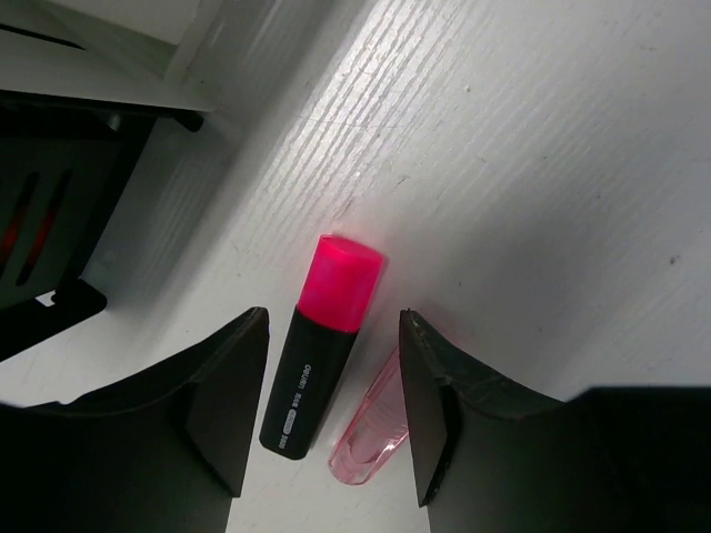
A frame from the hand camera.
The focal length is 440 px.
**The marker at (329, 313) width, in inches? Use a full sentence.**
For the marker at (329, 313), the width is 1.0 in.

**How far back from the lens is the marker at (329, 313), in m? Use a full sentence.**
The marker at (329, 313) is at a depth of 0.169 m.

